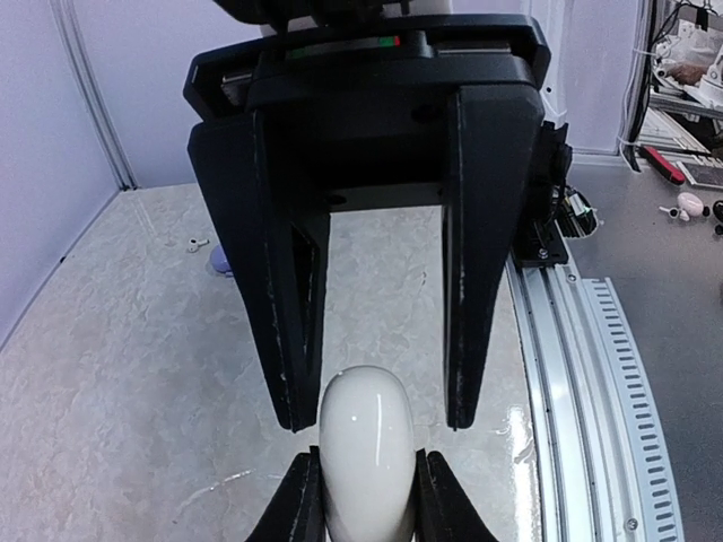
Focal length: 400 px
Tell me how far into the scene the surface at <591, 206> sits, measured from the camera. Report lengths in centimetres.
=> 51.5cm
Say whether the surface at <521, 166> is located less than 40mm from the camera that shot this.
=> no
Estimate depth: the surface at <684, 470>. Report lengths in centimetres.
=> 23.9cm
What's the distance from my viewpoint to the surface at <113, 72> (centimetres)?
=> 60.7cm
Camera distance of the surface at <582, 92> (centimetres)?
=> 56.4cm
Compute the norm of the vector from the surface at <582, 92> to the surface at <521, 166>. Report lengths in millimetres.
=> 658mm
